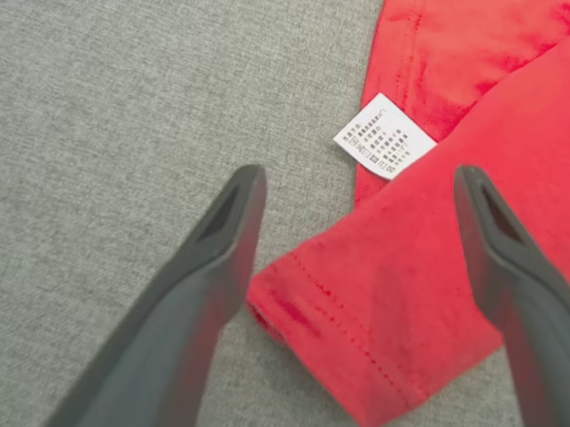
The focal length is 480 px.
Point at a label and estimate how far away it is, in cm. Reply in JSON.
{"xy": [385, 142], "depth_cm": 16.4}
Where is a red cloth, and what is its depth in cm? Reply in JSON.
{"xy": [558, 69], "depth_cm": 19.4}
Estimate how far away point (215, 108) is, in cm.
15.7
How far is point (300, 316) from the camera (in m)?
0.129
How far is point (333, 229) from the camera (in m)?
0.144
